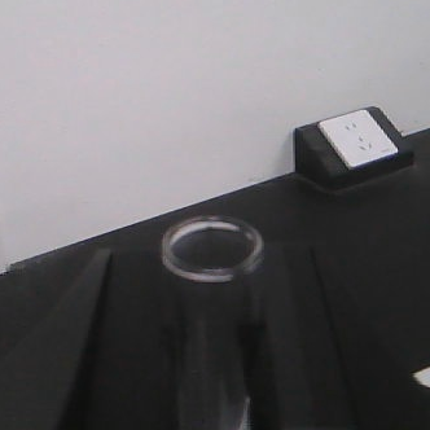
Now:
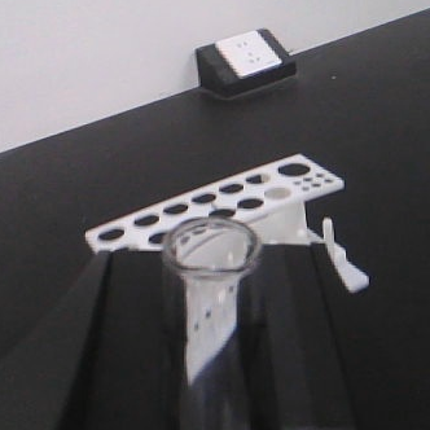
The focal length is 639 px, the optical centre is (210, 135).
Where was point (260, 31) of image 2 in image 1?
[371, 110]
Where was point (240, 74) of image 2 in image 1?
[349, 164]
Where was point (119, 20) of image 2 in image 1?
[211, 94]
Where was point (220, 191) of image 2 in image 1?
hidden
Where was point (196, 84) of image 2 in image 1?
[291, 169]
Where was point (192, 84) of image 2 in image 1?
[286, 169]
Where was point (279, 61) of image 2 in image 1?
[394, 149]
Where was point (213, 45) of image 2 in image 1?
[316, 126]
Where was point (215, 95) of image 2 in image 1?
[316, 185]
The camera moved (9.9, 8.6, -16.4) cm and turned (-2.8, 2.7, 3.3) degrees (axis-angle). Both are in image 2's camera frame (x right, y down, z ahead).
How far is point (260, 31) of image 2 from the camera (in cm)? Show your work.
Match in image 1: (371, 110)
Lens distortion: small
Corrected for the turn = (371, 110) rotated by (2.8, -2.7, -3.3) degrees = (337, 71)
Shift in x = 337 − 260 = 77 px
Pixels from centre = 337 − 210 = 127 px
Depth = (focal length × move right − pixels from centre × move ahead) / shift = (639 × 9.9 − 127 × (-16.4)) / 77 = (6326.1 − (-2082.8)) / 77 = 8408.9 / 77 = 109.2 cm
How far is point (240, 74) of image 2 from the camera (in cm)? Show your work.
Match in image 1: (349, 164)
Lens distortion: small
Corrected for the turn = (349, 164) rotated by (2.8, -2.7, -3.3) degrees = (318, 126)
Shift in x = 318 − 240 = 78 px
Pixels from centre = 318 − 210 = 108 px
Depth = (focal length × move right − pixels from centre × move ahead) / shift = (639 × 9.9 − 108 × (-16.4)) / 78 = (6326.1 − (-1771.2)) / 78 = 8097.3 / 78 = 103.8 cm
